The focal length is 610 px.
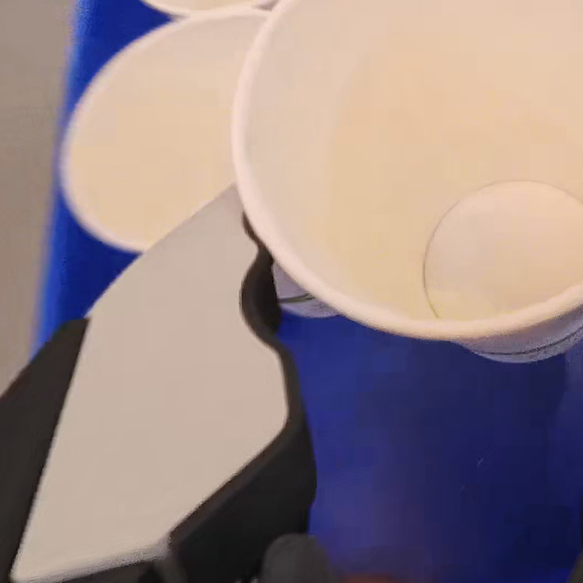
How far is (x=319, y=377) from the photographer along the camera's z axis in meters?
0.273

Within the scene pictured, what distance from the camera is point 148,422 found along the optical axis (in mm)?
82

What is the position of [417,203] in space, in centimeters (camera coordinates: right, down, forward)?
(3.5, -2.4, 15.7)

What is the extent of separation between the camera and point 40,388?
9.0 cm

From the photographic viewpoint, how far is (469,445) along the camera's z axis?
0.236m

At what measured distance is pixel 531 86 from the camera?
0.129 metres

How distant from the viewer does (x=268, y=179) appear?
0.382ft

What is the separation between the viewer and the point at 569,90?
0.400 ft

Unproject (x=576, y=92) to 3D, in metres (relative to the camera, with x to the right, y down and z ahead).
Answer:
(0.064, -0.045, 0.121)

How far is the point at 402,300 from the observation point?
0.468 ft

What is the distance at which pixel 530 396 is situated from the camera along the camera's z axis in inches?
9.13
